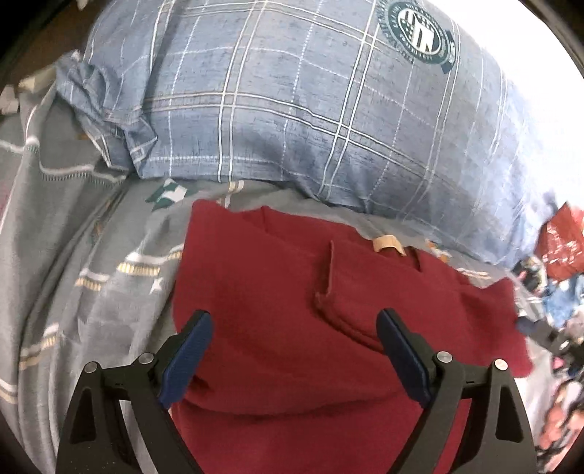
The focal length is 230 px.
* **3D distance between point (472, 159) and point (429, 96):** 168 mm
* **line length point (400, 223) to point (165, 250):** 394 mm
* **estimated depth of point (400, 223):** 404 mm
* **camera-to-point (429, 96) distance:** 284 mm
